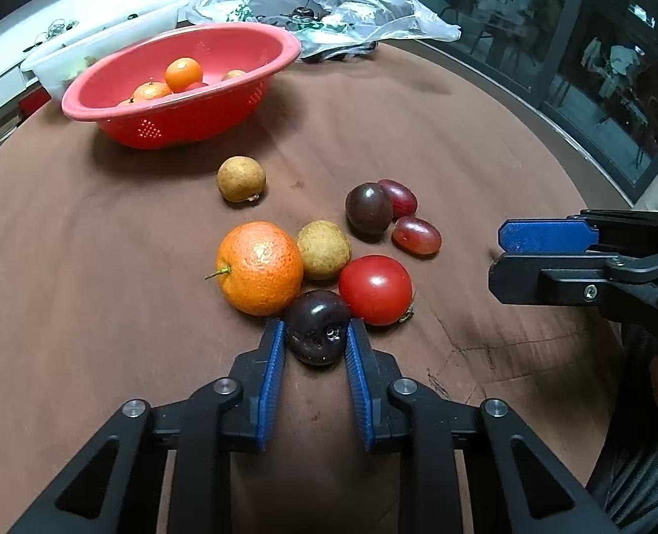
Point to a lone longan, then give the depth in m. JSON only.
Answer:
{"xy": [241, 179], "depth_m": 0.153}

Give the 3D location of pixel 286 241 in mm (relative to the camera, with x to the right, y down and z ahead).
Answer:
(-17, -10, 119)

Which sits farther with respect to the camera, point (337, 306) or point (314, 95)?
point (314, 95)

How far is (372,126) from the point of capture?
0.223 meters

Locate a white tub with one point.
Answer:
(78, 55)

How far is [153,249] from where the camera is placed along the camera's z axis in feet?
0.469

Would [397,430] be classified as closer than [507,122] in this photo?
Yes

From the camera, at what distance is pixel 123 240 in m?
0.143

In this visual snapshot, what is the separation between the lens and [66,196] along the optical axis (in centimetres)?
15.4

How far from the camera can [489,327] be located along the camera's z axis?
142 millimetres

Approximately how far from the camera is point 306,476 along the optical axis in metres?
0.099

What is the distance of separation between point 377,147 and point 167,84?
0.650ft

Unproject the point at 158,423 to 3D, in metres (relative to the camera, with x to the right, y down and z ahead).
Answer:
(-0.045, 0.043, 0.065)

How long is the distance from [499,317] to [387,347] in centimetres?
6.9

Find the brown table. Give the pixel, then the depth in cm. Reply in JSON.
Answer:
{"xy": [78, 281], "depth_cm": 12.6}

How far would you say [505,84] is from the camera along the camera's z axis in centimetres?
157.9

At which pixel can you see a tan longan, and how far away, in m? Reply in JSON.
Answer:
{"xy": [324, 249], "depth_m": 0.130}

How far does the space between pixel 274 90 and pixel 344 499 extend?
0.302m

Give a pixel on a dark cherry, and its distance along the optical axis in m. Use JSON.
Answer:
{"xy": [317, 328], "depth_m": 0.112}

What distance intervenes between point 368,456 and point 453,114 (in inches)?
11.80

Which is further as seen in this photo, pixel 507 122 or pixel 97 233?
pixel 507 122

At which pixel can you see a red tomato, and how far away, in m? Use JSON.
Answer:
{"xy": [375, 288], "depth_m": 0.120}

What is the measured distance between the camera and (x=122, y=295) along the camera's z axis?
0.416 ft
